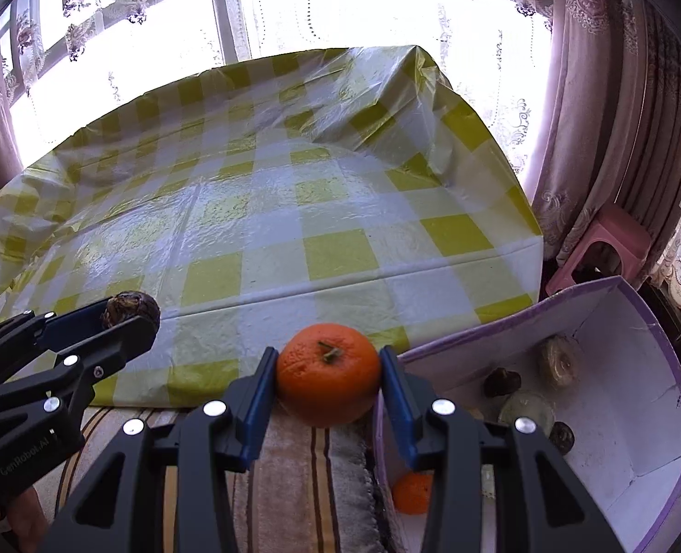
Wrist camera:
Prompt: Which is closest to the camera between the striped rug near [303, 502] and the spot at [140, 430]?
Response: The spot at [140, 430]

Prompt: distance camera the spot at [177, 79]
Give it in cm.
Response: 46.6 cm

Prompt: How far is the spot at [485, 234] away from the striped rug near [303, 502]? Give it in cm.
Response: 26.7 cm

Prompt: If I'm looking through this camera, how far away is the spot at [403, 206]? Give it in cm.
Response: 28.6 cm

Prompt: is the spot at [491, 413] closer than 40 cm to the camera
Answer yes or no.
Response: Yes

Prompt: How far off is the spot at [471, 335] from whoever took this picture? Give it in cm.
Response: 17.5 cm

